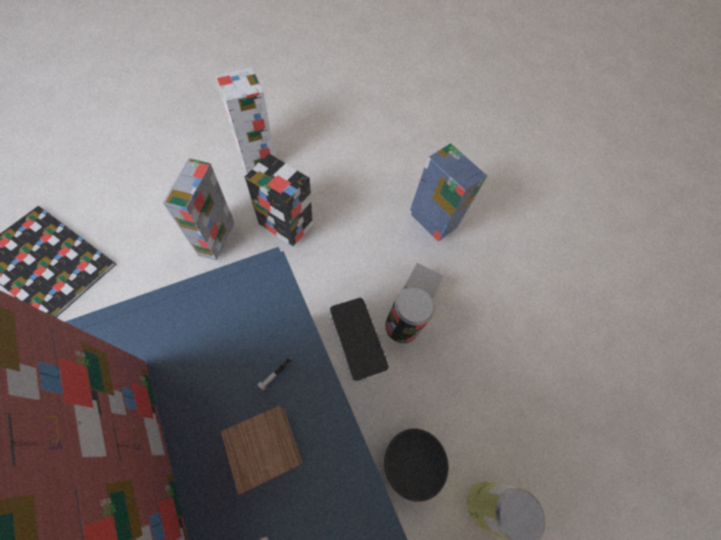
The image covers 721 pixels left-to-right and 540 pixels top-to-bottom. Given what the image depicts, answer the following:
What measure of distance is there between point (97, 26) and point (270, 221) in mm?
821

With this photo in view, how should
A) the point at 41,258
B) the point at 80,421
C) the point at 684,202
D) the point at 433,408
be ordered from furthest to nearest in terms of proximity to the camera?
the point at 684,202, the point at 41,258, the point at 433,408, the point at 80,421

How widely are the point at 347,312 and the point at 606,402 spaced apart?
499 millimetres

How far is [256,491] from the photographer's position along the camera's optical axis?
0.339 m

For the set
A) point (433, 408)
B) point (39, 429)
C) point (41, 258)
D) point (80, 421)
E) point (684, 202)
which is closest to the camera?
point (39, 429)

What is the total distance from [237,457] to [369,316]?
1.406 feet

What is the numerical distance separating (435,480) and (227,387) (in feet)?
1.306

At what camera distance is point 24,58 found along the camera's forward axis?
3.092 ft

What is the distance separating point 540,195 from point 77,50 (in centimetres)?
121.6

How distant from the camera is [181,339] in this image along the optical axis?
39.2 cm

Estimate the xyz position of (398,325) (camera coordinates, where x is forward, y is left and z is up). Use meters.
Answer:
(0.626, -0.064, -0.092)

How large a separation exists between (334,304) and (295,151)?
0.395 m

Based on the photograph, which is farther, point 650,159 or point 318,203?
point 650,159

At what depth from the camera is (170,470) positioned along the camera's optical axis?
33.8 cm

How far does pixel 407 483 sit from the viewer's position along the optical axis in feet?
1.963

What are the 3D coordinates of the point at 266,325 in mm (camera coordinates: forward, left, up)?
(406, 101, -60)

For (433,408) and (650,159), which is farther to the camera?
(650,159)

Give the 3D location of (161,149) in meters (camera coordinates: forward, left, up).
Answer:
(0.853, 0.450, 0.273)

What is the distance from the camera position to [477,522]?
56.9 centimetres

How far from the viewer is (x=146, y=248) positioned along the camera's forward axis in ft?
2.443

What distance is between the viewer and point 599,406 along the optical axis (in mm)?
682

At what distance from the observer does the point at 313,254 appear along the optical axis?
769 mm

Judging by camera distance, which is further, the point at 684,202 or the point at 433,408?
the point at 684,202
